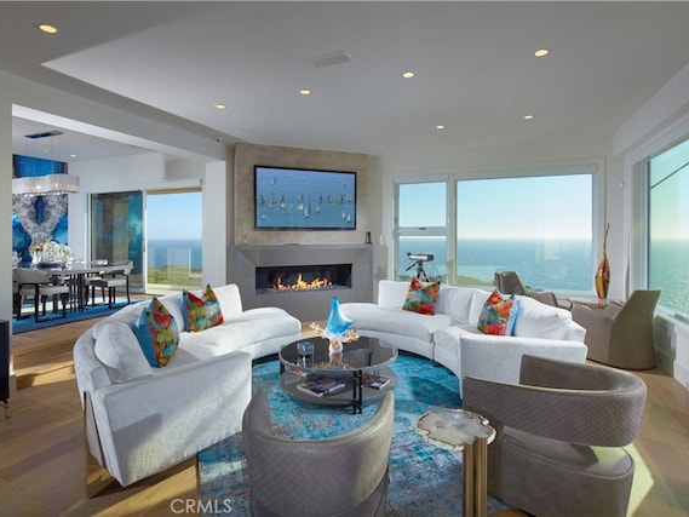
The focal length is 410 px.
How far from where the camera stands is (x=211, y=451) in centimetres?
260

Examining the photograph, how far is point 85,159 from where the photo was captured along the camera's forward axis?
8.78 metres

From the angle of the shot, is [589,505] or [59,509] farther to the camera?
[59,509]

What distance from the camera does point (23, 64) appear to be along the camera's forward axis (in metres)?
3.52

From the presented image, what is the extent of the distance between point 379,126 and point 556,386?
3.97 metres

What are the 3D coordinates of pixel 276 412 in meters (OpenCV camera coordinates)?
(-0.51, 1.16, 3.13)

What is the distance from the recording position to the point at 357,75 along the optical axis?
3.65 m

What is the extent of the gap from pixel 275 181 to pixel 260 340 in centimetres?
323

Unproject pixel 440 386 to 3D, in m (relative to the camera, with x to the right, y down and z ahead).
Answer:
(0.85, 1.13, 3.59)

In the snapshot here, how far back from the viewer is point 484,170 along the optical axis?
21.3 feet

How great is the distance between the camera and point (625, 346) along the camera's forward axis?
415 cm

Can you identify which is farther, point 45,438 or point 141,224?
point 141,224

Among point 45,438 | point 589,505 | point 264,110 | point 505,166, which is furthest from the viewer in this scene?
point 505,166

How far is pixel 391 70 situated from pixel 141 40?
1942 millimetres

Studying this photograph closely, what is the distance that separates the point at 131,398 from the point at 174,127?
429cm

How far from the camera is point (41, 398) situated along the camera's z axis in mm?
3519

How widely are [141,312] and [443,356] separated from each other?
2.64 m

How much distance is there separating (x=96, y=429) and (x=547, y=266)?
19.9 ft

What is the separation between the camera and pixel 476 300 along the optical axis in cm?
425

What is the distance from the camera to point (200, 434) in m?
2.51

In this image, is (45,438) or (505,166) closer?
(45,438)

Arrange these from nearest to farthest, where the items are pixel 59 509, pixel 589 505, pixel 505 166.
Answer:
pixel 589 505 → pixel 59 509 → pixel 505 166

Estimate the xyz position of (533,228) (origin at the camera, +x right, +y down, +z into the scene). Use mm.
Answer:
(2979, -478, 6343)
